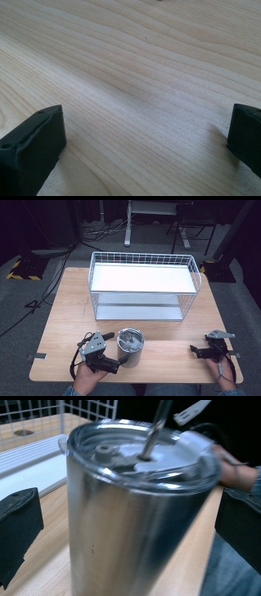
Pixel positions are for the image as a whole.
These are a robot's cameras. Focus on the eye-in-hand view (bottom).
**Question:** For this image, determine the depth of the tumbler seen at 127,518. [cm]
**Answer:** Roughly 8.4 cm

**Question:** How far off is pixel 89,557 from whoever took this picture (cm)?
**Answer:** Roughly 10.9 cm

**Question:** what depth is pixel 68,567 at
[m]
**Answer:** Roughly 0.201 m

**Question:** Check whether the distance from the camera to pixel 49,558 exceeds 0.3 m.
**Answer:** No

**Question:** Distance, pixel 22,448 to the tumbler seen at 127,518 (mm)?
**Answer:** Roughly 374 mm

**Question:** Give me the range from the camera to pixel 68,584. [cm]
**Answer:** Roughly 18.7 cm

